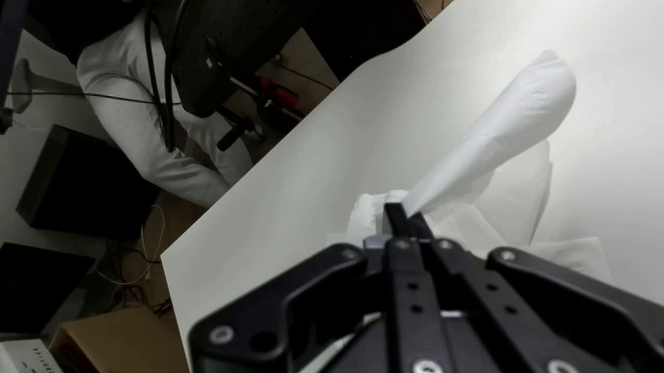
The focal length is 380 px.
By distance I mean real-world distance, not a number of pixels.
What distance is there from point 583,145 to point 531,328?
36.0 centimetres

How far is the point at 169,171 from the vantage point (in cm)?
128.6

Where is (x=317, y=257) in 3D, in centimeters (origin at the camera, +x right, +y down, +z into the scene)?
(-0.5, 2.1, 11.8)

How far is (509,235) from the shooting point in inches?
14.94

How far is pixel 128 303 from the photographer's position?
2.014 m

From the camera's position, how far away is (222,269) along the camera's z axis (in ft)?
1.932

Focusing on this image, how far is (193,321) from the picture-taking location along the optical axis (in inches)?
23.41

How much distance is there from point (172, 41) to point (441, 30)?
1.458 ft

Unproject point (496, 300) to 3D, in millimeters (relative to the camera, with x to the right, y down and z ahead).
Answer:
(39, 27, 93)

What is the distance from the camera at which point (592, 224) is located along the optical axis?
35.0 cm

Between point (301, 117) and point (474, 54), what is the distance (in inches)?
14.97

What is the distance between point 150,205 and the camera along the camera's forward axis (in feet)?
6.777

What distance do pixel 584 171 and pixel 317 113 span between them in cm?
34.3

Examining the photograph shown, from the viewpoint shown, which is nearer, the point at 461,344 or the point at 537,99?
the point at 461,344

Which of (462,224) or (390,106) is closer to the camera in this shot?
(462,224)

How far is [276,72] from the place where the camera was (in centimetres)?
155.8

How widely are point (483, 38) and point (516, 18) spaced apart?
39mm

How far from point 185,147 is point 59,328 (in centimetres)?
74.4

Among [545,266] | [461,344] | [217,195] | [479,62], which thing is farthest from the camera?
[217,195]

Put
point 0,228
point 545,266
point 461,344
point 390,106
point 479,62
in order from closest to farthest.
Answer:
point 461,344 < point 545,266 < point 479,62 < point 390,106 < point 0,228

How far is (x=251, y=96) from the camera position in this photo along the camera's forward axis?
0.634 meters

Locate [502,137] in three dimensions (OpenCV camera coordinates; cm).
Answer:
(6.9, -2.1, 15.5)

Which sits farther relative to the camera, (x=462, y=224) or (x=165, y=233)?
(x=165, y=233)
